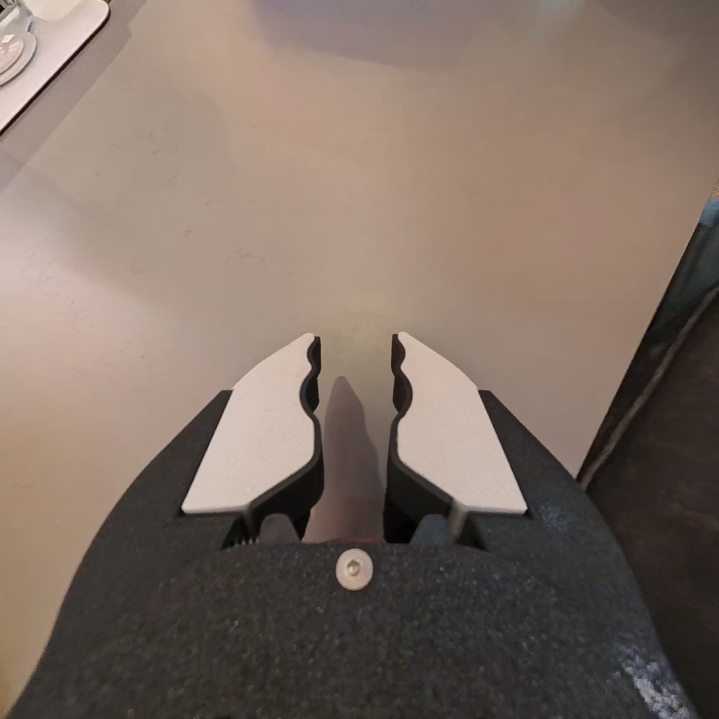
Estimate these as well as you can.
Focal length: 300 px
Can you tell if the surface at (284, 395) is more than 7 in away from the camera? No
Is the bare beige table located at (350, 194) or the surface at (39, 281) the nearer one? bare beige table located at (350, 194)
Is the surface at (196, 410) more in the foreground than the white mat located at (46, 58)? Yes
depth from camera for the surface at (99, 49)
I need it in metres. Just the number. 0.311
